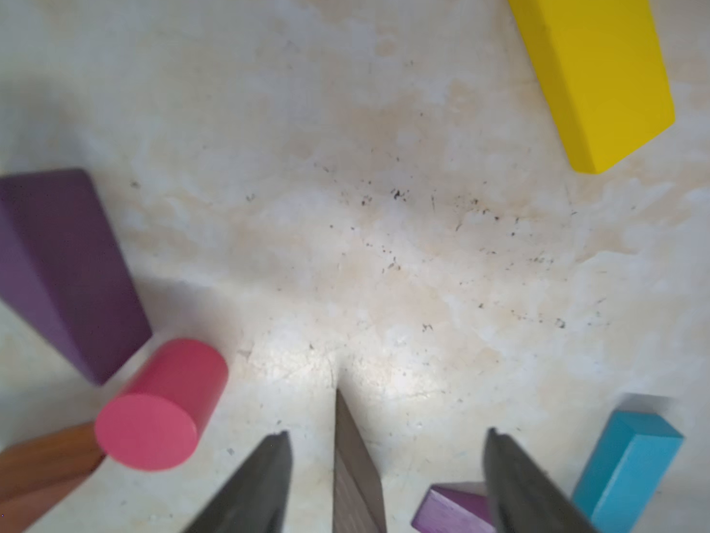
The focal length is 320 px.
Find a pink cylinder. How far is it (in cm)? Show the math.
Location: (150, 425)
Opposite edges: (134, 376), (199, 437)
Size in the image = sqrt((199 - 134)^2 + (437 - 376)^2) = 89 px
True size ≈ 2.8 cm
Depth = focal length * true size / size in the image = 320 * 2.8 / 89 = 10.1 cm
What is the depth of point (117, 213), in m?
0.107
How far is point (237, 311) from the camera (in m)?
0.123
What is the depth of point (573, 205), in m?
0.124
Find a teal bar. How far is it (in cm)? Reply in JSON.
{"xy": [638, 443], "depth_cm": 15.1}
